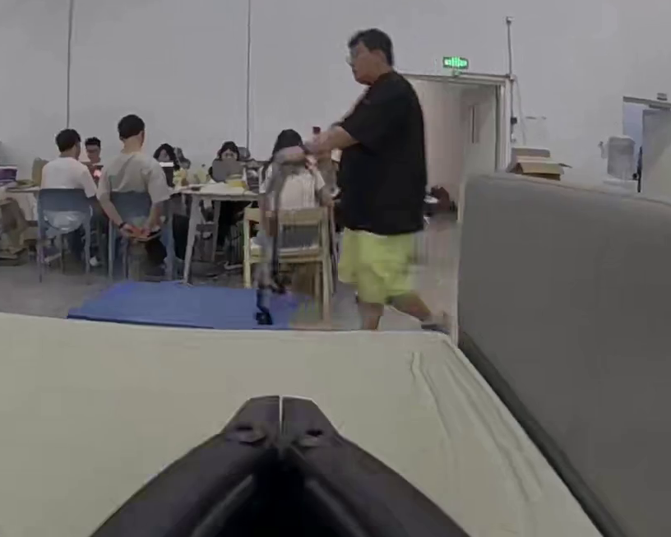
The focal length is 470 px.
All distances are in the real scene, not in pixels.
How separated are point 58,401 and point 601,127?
748.8 centimetres

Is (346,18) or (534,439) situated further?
(346,18)

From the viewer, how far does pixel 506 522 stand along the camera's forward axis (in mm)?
671

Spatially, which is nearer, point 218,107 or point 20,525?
point 20,525

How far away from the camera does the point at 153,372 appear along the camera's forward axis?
1.131 metres

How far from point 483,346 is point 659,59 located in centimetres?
779.3

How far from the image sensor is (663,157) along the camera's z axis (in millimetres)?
6969

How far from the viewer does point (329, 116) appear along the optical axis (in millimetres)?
5825

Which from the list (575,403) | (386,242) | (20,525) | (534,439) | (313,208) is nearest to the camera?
(20,525)

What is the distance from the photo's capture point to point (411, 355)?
4.325 ft

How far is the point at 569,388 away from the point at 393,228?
143.3 centimetres

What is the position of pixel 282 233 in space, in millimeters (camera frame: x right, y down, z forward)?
(-342, -222, 3013)

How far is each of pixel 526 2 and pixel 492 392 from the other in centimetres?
655.4

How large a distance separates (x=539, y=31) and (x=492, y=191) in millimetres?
6169

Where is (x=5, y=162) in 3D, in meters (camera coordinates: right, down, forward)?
(-4.749, -1.436, 5.497)

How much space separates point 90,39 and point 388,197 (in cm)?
544.7

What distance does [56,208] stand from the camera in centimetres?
327.3

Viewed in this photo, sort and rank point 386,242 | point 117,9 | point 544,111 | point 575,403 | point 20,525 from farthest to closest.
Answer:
point 544,111 → point 117,9 → point 386,242 → point 575,403 → point 20,525

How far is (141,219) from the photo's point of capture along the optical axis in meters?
3.147

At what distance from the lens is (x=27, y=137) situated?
17.890ft

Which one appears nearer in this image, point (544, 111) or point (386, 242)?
point (386, 242)

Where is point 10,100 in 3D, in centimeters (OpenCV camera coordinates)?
(-462.9, -231.7, 528.7)

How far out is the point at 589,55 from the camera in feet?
19.505
